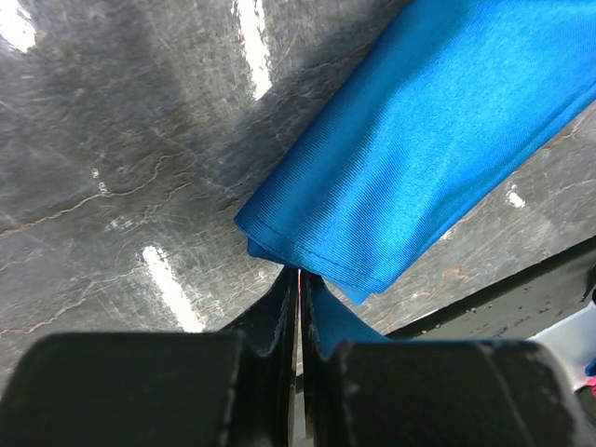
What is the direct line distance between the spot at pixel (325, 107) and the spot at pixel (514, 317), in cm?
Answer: 29.4 centimetres
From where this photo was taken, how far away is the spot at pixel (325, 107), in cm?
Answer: 11.3 centimetres
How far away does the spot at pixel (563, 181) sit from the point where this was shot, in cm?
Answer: 21.4 centimetres
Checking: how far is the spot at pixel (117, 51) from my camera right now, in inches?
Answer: 3.5 inches
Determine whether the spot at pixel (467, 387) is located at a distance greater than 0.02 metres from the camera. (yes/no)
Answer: yes
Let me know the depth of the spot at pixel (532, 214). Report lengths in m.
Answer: 0.223 metres
